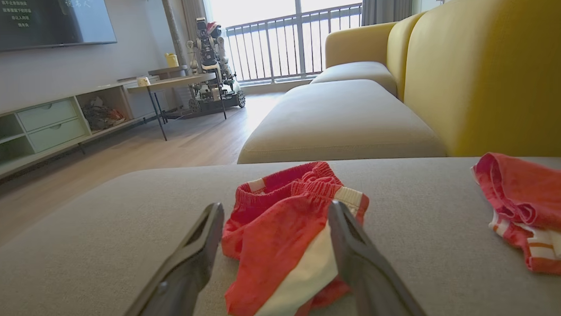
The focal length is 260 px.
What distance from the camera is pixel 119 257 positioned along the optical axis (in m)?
0.305

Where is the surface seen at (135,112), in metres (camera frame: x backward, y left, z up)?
(-2.626, 1.459, 0.459)

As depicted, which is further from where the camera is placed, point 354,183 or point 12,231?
point 12,231

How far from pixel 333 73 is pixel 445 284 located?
2.105 m

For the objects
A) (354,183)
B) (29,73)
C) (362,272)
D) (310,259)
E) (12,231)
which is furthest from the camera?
(29,73)

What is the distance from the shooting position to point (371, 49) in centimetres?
274.0

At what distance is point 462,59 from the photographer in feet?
2.110

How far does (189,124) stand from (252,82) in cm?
191.6

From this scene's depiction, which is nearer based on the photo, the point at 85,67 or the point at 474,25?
the point at 474,25

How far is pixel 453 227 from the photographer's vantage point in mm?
278

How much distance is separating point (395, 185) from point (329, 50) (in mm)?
2875

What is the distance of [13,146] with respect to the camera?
68.92 inches

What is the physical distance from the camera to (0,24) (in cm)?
184.4

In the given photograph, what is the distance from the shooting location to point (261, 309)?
0.178 m

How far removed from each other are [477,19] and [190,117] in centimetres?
291.0

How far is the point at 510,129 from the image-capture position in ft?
1.854

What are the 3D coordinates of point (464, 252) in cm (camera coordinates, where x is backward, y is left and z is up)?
(-24.5, -17.7, -9.1)

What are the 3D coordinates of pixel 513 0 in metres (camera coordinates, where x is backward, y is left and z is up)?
(-0.513, -0.438, 0.297)

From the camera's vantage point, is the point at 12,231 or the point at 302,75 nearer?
the point at 12,231

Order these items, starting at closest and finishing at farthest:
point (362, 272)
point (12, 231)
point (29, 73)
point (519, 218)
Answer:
point (362, 272) < point (519, 218) < point (12, 231) < point (29, 73)

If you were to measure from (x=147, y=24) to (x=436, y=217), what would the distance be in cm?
391.6

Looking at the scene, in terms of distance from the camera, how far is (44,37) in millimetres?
2130

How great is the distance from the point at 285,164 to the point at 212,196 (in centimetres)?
17.7
